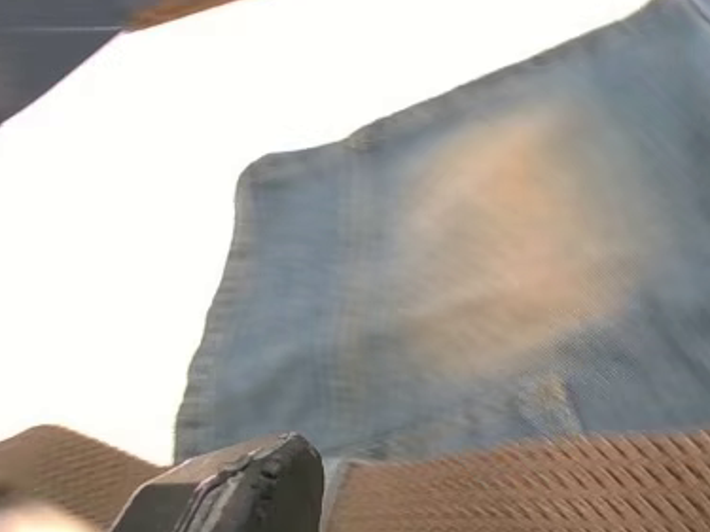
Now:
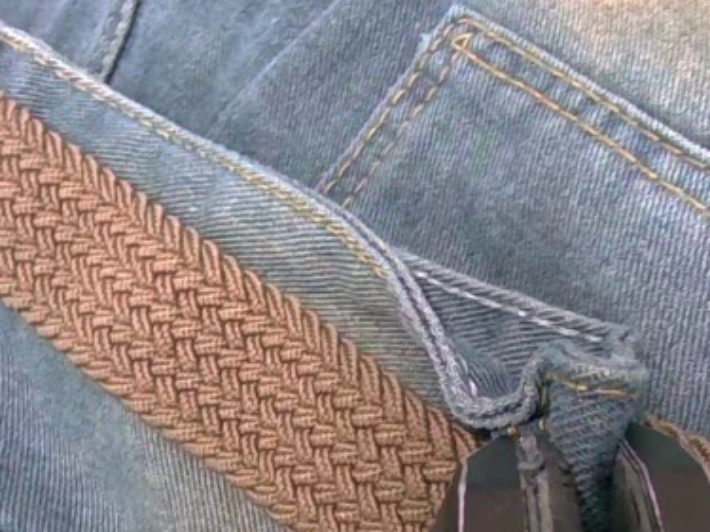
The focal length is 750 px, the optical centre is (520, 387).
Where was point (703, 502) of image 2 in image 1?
out of view
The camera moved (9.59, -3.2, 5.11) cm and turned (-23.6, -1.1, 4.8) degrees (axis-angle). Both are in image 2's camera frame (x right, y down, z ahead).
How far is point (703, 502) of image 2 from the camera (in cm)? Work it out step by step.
In image 1: out of view, so can't triangulate
Depth by eye ≈ 7.3 cm
